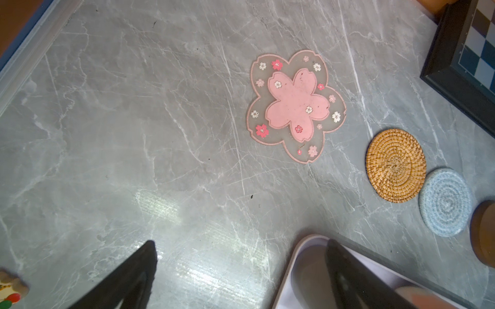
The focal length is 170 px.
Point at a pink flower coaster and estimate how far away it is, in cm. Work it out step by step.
Position in the image: (296, 111)
Endpoints: (292, 158), (301, 50)
Apparent size = sqrt((301 - 292)^2 + (158 - 50)^2) = 108 px
Physical size: about 15.0 cm
Depth = focal length * physical size / apparent size = 170 * 15.0 / 108 = 23.6 cm
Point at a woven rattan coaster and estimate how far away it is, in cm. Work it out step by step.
Position in the image: (396, 162)
Endpoints: (396, 129), (396, 202)
Apparent size = 202 - 129 = 73 px
Physical size: about 10.7 cm
Depth = focal length * physical size / apparent size = 170 * 10.7 / 73 = 24.9 cm
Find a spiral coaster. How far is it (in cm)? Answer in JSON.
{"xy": [446, 207], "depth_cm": 28.6}
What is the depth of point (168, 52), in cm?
22.0
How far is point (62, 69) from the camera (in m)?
0.20
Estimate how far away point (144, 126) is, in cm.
21.0
